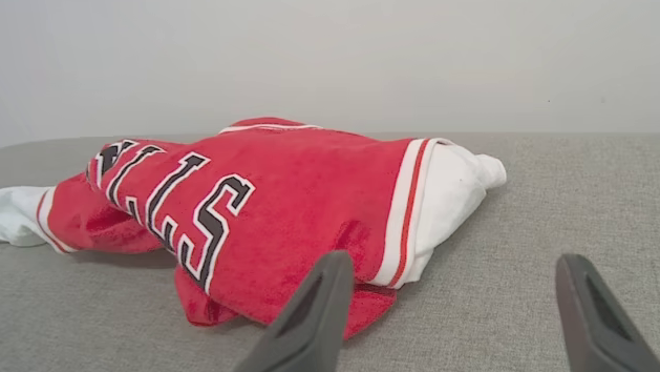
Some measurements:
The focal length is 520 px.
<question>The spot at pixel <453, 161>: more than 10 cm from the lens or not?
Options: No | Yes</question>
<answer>Yes</answer>
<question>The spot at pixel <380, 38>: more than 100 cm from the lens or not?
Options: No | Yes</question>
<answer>No</answer>
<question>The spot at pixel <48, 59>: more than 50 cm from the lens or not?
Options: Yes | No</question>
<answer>Yes</answer>
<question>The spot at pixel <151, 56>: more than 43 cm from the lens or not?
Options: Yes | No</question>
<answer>Yes</answer>
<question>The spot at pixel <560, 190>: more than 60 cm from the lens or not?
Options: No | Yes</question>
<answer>No</answer>
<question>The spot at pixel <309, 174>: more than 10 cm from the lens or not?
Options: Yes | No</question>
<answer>Yes</answer>
